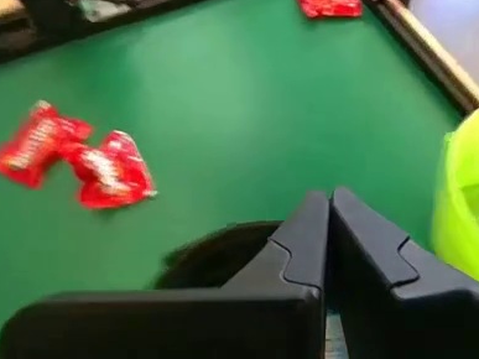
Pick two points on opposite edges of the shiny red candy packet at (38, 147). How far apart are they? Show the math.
Real size ~ 7.6 cm
Edges: (13, 178), (64, 117)
Apparent size = sqrt((64 - 13)**2 + (178 - 117)**2) = 80 px
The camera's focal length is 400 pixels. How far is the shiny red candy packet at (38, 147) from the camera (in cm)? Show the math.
Depth = focal length * real size / apparent size = 400 * 7.6 / 80 = 38.0 cm
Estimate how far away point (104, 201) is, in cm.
36.7
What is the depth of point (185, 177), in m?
0.393
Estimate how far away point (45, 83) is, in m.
0.459
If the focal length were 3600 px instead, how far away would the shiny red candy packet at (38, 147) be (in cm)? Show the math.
Depth = focal length * real size / apparent size = 3600 * 7.6 / 80 = 342.0 cm
